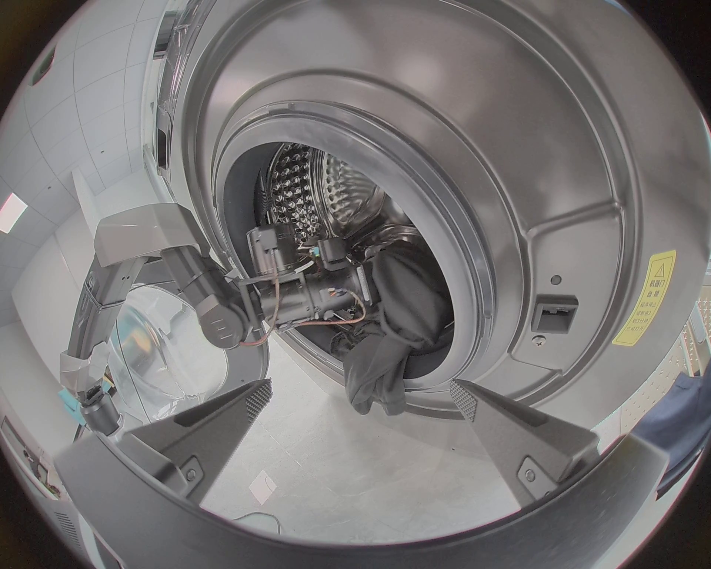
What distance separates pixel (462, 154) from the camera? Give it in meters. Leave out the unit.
0.059
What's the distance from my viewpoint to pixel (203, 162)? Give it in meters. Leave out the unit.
0.155
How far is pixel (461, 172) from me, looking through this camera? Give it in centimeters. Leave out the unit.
6.4
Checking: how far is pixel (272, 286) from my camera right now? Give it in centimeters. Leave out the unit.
19.3
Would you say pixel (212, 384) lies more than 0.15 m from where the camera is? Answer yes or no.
yes
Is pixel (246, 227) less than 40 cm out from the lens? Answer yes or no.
yes
